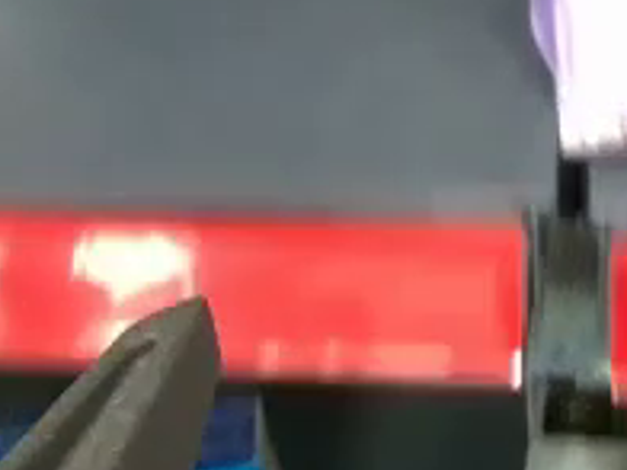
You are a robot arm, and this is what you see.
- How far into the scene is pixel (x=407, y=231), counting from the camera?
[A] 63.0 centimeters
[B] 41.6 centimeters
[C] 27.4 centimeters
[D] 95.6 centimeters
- C
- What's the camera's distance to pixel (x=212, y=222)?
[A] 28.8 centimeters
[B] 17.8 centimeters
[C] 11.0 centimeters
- A
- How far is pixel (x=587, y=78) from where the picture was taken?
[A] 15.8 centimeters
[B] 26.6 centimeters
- B
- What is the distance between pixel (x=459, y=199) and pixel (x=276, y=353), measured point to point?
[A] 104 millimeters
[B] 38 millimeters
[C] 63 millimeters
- C
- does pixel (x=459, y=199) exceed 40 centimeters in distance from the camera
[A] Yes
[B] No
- B
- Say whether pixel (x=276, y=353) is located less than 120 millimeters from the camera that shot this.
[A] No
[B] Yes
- A
